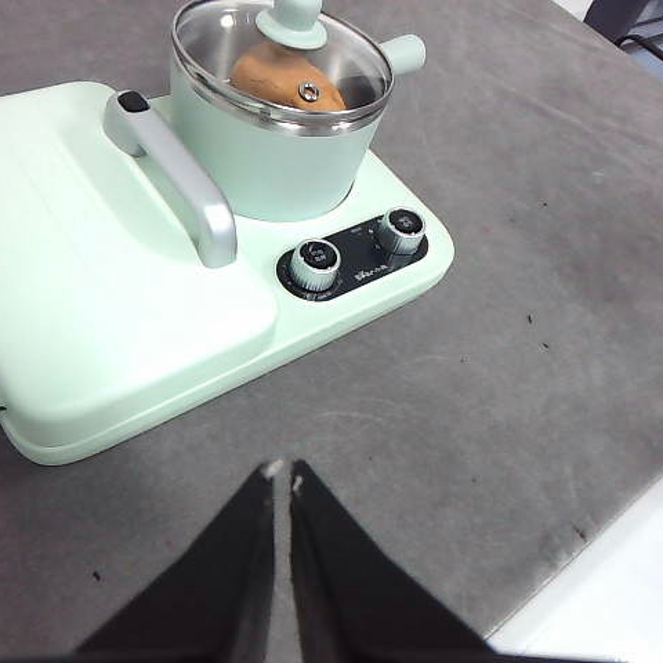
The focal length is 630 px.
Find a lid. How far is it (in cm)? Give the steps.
Location: (214, 31)
Edge pixels: (181, 67), (390, 67)
Apparent size = 390 - 181 = 209 px
Real size ≈ 15.2 cm
Depth = focal length × real size / apparent size = 630 × 15.2 / 209 = 45.8 cm
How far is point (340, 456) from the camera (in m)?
0.43
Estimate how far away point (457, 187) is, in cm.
63.3
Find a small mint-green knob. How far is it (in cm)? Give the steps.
Location: (292, 24)
Edge pixels: (257, 24), (322, 24)
Apparent size = 322 - 257 = 65 px
Real size ≈ 4.4 cm
Depth = focal length × real size / apparent size = 630 × 4.4 / 65 = 42.6 cm
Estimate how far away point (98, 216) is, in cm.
39.3
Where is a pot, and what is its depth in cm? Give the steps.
Location: (282, 162)
Edge pixels: (171, 111), (383, 111)
Apparent size = 383 - 171 = 212 px
Real size ≈ 14.9 cm
Depth = focal length × real size / apparent size = 630 × 14.9 / 212 = 44.3 cm
